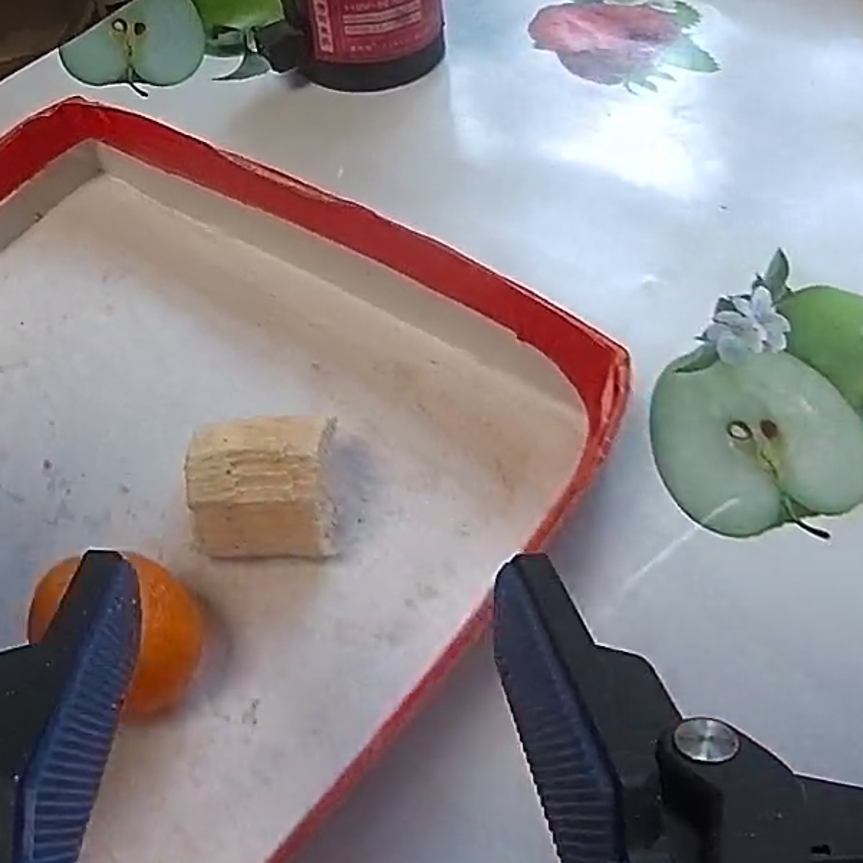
Consider two claims. First: the orange located at column 171, row 644 is farther from the lens than the red label located at column 378, row 15. Second: the red label located at column 378, row 15 is farther from the lens than the orange located at column 171, row 644. Which one is correct, the second claim or the first claim? Answer in JSON.
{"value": "the second claim"}
If a flash went off at the camera, which object would its light reach first, the red label located at column 378, row 15 or the beige chunk located at column 252, row 474? Answer in JSON.
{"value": "the beige chunk"}
If the red label located at column 378, row 15 is towed to the right on screen, is it being pulled toward the orange located at column 171, row 644? Answer in JSON.
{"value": "no"}
If the red label located at column 378, row 15 and the orange located at column 171, row 644 swapped places, would the red label located at column 378, row 15 end up farther left in the picture? Answer in JSON.
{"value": "yes"}
